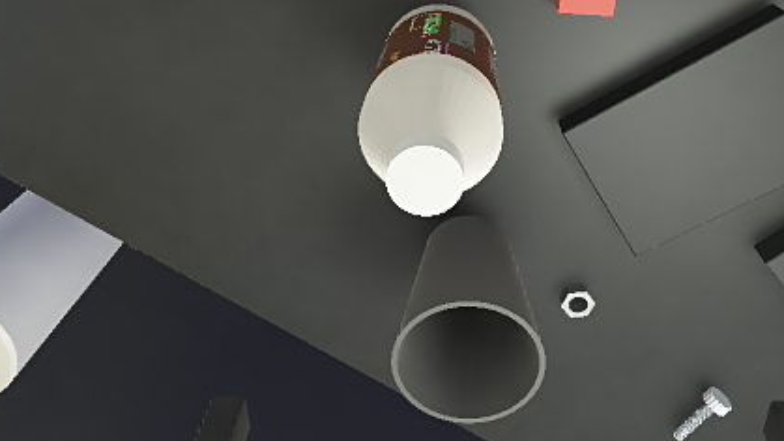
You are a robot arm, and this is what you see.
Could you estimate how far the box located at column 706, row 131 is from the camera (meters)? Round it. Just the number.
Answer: 0.42
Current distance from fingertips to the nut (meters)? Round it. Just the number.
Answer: 0.37
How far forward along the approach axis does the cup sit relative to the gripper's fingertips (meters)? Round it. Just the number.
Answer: 0.25
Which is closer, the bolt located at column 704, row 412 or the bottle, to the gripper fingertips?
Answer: bottle
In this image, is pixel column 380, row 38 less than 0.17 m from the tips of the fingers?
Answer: nope
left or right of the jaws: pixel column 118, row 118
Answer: left
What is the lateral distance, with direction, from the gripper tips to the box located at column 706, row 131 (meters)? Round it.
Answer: 0.13 to the right
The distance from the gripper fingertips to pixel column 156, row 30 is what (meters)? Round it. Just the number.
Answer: 0.36
